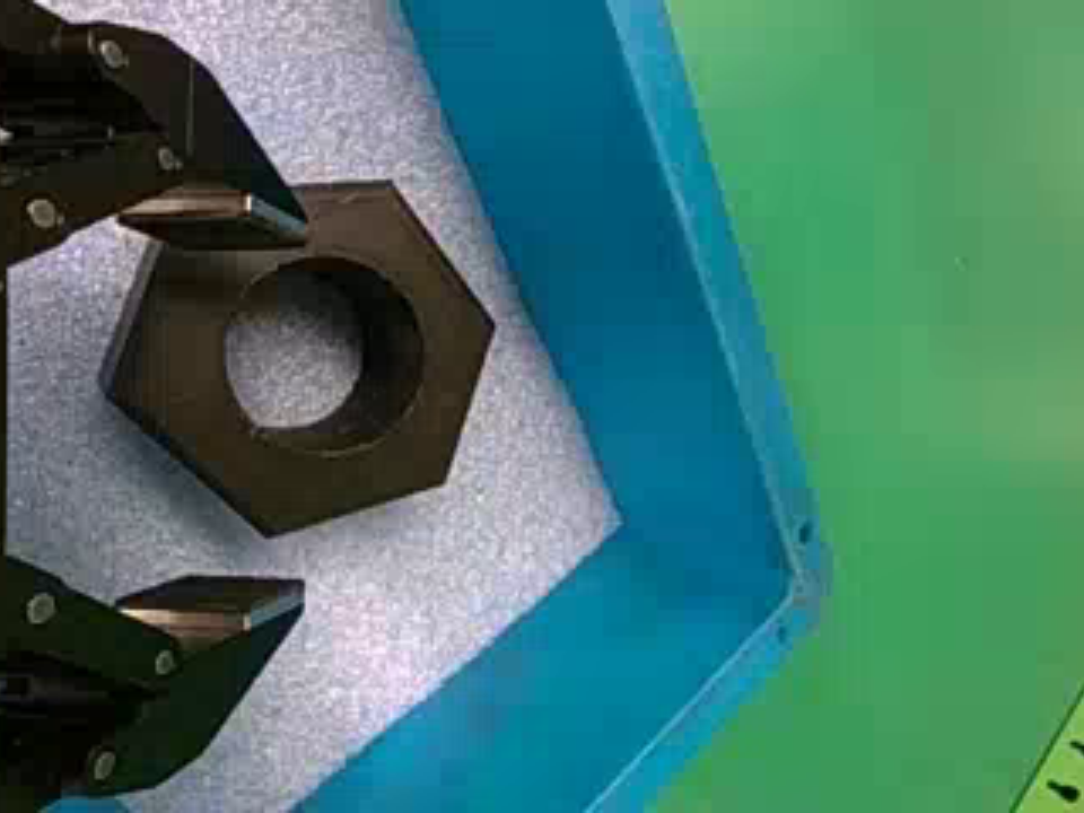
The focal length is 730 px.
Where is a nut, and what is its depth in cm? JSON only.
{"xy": [299, 475], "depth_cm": 19.5}
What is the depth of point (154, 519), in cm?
20.7
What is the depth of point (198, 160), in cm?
11.8
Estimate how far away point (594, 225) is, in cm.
22.5
